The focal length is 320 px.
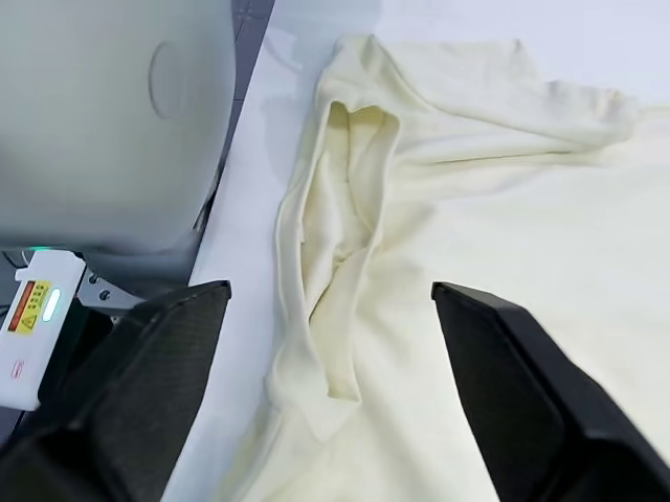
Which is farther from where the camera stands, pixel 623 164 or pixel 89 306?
pixel 89 306

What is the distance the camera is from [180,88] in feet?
0.42

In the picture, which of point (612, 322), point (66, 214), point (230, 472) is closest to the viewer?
point (66, 214)

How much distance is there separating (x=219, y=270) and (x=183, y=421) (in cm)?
11.6

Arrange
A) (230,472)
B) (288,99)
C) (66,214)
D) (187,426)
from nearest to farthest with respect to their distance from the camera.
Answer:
(187,426)
(66,214)
(230,472)
(288,99)

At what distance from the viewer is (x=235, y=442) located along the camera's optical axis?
142 mm

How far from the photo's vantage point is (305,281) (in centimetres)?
16.8

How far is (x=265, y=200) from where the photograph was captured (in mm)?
199

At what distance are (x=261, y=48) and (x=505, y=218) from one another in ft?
0.71

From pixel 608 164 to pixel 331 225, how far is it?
20.1 centimetres

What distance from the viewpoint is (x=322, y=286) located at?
0.17 m

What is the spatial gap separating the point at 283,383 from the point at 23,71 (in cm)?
13.4

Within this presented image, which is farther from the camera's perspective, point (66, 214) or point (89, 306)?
point (89, 306)

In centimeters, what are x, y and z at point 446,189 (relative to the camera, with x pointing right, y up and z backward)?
(7.2, 5.1, -20.4)

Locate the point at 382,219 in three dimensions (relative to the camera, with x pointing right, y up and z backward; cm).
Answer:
(2.9, 2.9, -18.7)

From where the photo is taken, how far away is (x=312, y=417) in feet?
0.47

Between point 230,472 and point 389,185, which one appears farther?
point 389,185

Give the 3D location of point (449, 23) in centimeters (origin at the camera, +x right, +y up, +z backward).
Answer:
(9.6, 20.4, -26.4)

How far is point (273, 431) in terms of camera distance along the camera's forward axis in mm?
139

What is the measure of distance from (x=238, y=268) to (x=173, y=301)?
111 millimetres

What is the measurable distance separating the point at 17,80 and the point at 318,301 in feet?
0.43

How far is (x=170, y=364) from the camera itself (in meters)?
0.07

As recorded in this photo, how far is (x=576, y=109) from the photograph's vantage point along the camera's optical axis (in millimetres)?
233
